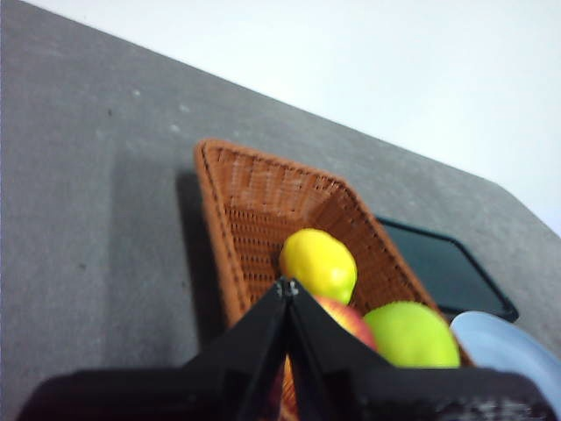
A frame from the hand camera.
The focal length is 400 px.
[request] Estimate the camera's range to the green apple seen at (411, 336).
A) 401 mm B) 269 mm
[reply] B)
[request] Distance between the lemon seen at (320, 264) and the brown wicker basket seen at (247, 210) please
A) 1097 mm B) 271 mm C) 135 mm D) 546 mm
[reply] C)
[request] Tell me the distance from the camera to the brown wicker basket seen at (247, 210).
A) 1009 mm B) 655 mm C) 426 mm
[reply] C)
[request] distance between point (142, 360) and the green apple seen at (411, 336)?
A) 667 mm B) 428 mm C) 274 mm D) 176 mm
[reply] D)
